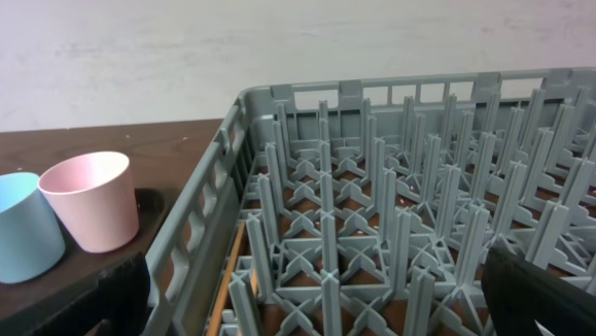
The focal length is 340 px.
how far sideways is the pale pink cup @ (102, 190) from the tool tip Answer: left by 19.1 cm
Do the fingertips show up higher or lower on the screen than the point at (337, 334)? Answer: higher
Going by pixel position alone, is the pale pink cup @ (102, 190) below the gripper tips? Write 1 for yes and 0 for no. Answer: 0
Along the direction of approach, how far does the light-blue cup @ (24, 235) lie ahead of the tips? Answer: 16.4 cm
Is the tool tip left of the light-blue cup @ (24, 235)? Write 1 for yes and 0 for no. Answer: 0
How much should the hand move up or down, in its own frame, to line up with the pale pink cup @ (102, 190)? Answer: down by 8.1 cm
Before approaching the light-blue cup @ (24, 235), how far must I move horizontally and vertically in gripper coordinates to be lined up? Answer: left by 25.7 cm / down by 11.5 cm
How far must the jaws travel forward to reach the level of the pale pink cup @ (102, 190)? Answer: 18.6 cm
